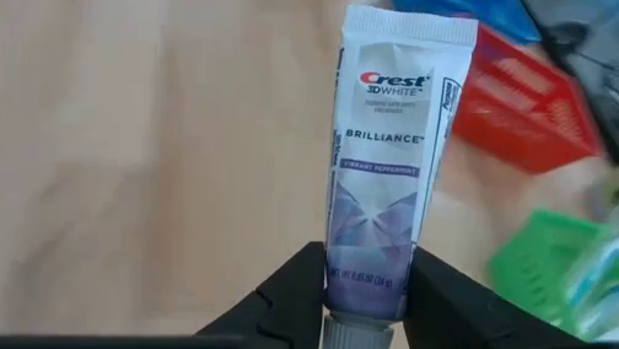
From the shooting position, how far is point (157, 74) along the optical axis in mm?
257

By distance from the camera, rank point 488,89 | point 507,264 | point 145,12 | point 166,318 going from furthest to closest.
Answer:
point 488,89
point 145,12
point 507,264
point 166,318

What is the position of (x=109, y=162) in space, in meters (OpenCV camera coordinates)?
(-0.102, -0.006, 0.211)

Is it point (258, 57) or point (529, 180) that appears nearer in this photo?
point (258, 57)

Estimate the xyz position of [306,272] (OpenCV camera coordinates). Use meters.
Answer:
(-0.001, 0.021, 0.084)

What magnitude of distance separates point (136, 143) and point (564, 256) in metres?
0.303

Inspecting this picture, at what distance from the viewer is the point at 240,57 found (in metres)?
0.297

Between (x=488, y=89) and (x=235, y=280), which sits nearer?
(x=235, y=280)

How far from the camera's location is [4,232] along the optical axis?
6.84 inches

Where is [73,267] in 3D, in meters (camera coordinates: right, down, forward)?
(-0.102, 0.040, 0.177)

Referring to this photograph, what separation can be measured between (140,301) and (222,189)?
0.074 m

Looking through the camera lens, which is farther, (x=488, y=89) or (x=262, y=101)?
(x=488, y=89)

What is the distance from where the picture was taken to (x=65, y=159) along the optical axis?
0.202 metres

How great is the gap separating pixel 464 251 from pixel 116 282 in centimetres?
22.3

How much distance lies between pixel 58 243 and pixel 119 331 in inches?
1.88

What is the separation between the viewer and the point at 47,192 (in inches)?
7.48

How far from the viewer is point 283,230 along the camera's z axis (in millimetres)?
230

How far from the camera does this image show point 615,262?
26.5 centimetres

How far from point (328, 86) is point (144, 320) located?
21.6 cm

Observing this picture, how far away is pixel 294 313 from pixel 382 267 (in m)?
0.030

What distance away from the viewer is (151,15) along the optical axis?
283 mm

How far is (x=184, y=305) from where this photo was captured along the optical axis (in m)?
0.186

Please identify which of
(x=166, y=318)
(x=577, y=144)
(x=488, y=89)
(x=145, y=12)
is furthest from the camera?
(x=488, y=89)
